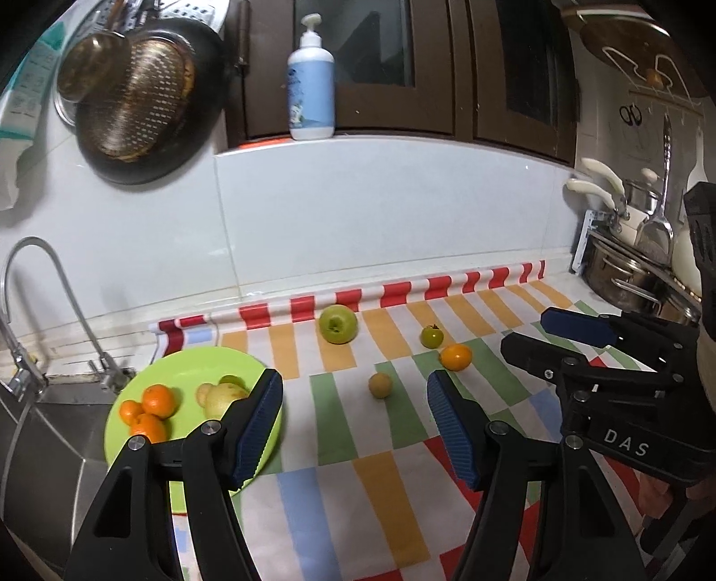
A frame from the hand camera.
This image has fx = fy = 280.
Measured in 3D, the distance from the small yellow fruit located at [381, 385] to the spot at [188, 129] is 13.8 in.
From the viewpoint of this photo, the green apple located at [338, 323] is 13.2 in away.
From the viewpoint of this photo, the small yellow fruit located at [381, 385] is 10.7 in away.
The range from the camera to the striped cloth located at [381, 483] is 7.7 in.
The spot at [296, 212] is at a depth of 13.2 in.
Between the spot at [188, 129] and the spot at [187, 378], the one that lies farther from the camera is the spot at [187, 378].
